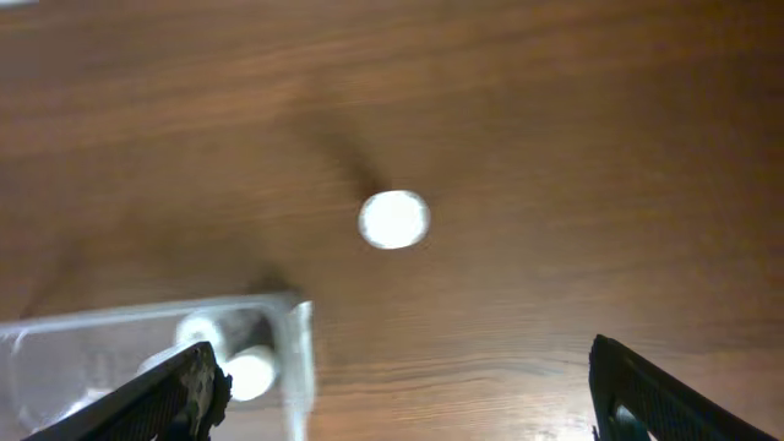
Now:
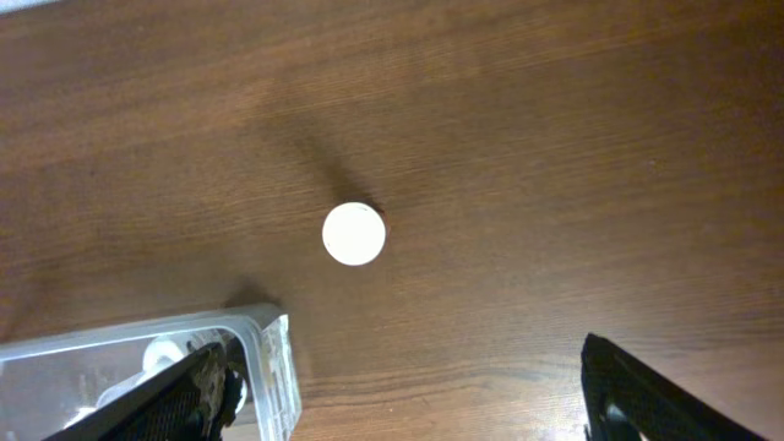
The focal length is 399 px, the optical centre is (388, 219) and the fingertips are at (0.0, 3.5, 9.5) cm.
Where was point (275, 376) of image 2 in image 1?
[298, 360]
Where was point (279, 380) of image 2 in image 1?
[301, 364]
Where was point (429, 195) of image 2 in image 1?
[447, 195]
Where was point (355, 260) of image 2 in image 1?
[394, 244]
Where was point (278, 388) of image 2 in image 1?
[300, 372]
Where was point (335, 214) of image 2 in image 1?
[375, 201]
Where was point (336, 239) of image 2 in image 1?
[375, 224]
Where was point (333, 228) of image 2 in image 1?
[376, 212]
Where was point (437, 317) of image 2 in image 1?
[452, 311]
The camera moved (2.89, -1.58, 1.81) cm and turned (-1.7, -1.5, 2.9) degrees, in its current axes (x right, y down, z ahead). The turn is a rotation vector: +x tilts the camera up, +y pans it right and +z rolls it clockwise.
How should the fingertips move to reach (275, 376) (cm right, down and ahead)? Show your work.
In image 1: (298, 360)
Lens distortion: small
Corrected for the turn = (298, 360) rotated by (1.7, 1.5, -2.9) degrees = (317, 350)
Disparity in x = 317 - 275 = 42 px
Pixels from centre = 317 - 388 = -71 px
Depth = (focal length * move right - pixels from centre * move ahead) / disparity = (399 * 2.89 - (-71) * 1.81) / 42 = (1153.11 - (-128.51)) / 42 = 1281.62 / 42 = 30.5 cm
Right of the camera = (x - centre x) * depth / focal length = (275 - 388) * 30.5 / 399 = -8.6 cm
Down from the camera = (y - centre y) * depth / focal length = (376 - 219) * 30.5 / 399 = 12.0 cm
From the fingertips = (right, down, depth) - fingertips = (-8.6, 12.0, 30.5) - (0.0, 3.5, 9.5) = (-8.6, 8.5, 21.0) cm
Between the fingers? no
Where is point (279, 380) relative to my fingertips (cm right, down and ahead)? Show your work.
In image 1: (301, 364)
Lens distortion: small
Corrected for the turn = (301, 364) rotated by (1.7, 1.5, -2.9) degrees = (320, 354)
Disparity in x = 320 - 279 = 41 px
Pixels from centre = 320 - 388 = -68 px
Depth = (focal length * move right - pixels from centre * move ahead) / disparity = (399 * 2.89 - (-68) * 1.81) / 41 = (1153.11 - (-123.08)) / 41 = 1276.19 / 41 = 31.1 cm
Right of the camera = (x - centre x) * depth / focal length = (279 - 388) * 31.1 / 399 = -8.5 cm
Down from the camera = (y - centre y) * depth / focal length = (380 - 219) * 31.1 / 399 = 12.5 cm
From the fingertips = (right, down, depth) - fingertips = (-8.5, 12.5, 31.1) - (0.0, 3.5, 9.5) = (-8.5, 9.0, 21.6) cm
Between the fingers? no
